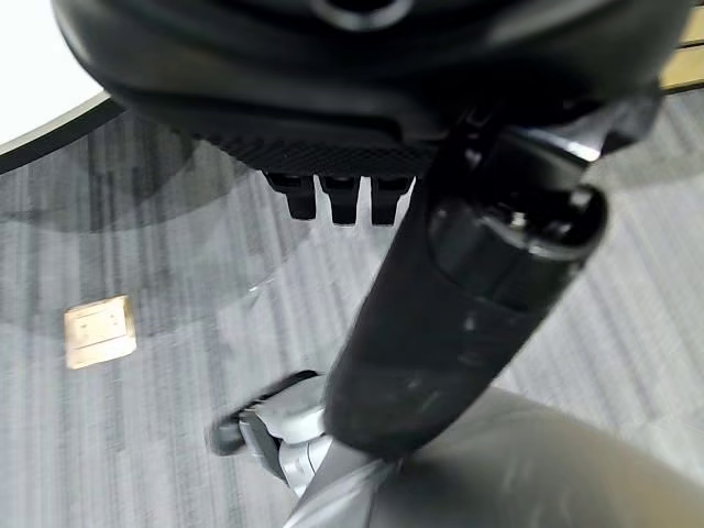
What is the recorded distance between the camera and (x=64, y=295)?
68.7cm

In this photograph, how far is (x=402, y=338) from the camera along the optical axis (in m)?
0.068

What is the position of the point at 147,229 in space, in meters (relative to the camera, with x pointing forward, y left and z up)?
(0.734, 0.486, 0.108)

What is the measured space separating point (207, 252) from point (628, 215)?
946 mm

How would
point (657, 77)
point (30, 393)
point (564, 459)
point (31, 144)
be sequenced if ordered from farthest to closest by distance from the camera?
point (30, 393) > point (31, 144) > point (564, 459) > point (657, 77)

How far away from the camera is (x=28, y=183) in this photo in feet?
2.526

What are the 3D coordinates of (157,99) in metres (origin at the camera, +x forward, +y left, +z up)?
(0.051, 0.032, 0.027)

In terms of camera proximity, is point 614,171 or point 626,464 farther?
point 614,171

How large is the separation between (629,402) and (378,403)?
77.4cm

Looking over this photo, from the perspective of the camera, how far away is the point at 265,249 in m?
0.721

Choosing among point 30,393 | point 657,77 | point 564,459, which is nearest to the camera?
point 657,77

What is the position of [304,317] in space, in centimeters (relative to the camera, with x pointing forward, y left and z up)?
(67.6, 13.1, -7.9)

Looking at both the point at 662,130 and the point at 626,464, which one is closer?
the point at 626,464

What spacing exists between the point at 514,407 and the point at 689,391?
819 mm

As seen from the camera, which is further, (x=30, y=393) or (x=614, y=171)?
(x=614, y=171)

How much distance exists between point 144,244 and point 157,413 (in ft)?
1.155

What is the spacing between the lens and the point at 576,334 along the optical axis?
0.678 meters

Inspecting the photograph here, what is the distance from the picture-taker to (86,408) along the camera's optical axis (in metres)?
0.620

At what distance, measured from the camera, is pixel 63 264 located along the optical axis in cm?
70.8

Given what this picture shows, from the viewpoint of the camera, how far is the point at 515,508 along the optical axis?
6.7 cm

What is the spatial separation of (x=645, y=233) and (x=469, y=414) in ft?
2.910

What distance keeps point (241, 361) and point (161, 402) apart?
159mm

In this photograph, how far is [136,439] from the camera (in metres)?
0.605
